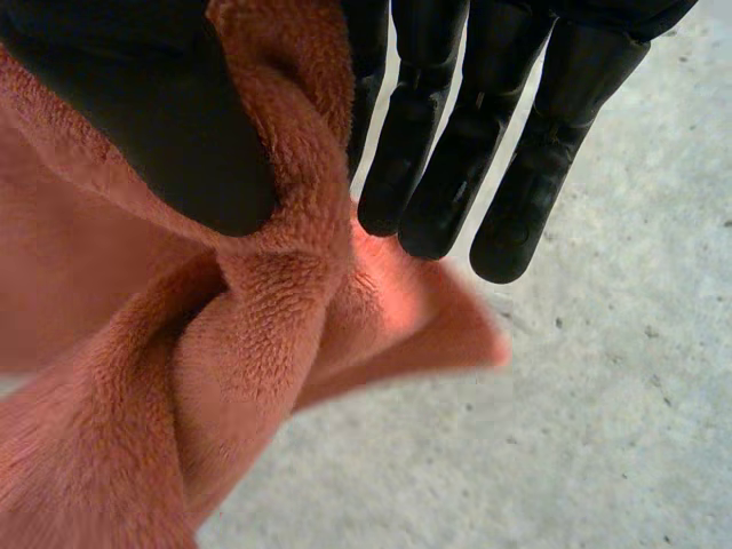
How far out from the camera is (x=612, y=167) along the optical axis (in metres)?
0.594

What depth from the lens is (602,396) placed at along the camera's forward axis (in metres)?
0.515

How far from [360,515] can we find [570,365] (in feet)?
0.966

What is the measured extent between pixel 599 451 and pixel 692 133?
17.20 inches

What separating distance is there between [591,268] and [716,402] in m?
0.198

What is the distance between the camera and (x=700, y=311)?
0.534 metres

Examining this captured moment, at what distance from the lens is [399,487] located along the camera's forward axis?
50.1 cm

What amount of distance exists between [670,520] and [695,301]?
249mm

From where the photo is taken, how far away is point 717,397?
0.505 meters

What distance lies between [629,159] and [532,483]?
43.1 cm

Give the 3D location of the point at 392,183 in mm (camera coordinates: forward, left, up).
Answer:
(148, -10, 29)

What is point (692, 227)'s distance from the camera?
563mm

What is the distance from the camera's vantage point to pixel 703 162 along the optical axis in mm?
586

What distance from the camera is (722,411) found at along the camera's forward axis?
0.501 m

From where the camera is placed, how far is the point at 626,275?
0.552m

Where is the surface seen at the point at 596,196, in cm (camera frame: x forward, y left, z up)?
(58.5, -30.6, 9.8)

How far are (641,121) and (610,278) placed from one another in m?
0.233

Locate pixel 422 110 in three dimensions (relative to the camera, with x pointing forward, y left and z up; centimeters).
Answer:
(14.5, -2.0, 5.2)
